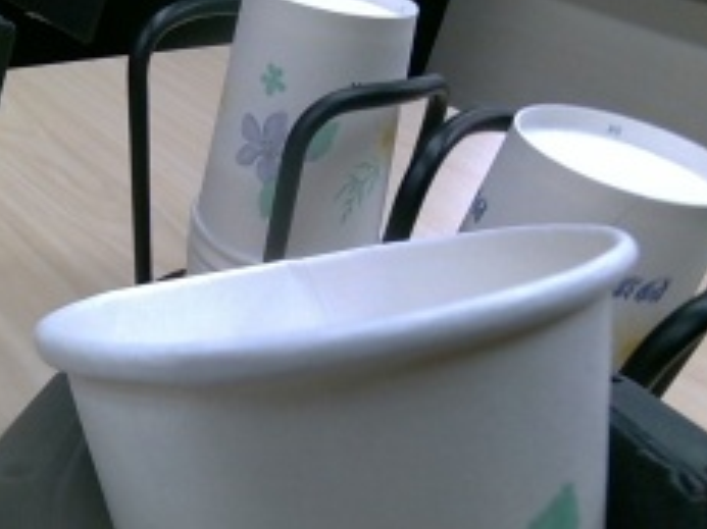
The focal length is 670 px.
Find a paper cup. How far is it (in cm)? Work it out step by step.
Pixel: (589, 166)
Opposite edges: (489, 167), (702, 277)
Size in the image = √((702 − 489)² + (277 − 167)²) = 240 px
Real size ≈ 5.2 cm
Distance = focal length × real size ÷ size in the image = 670 × 5.2 ÷ 240 = 14.5 cm
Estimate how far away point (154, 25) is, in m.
0.204
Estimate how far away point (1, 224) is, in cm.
33.8
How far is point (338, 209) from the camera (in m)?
0.213
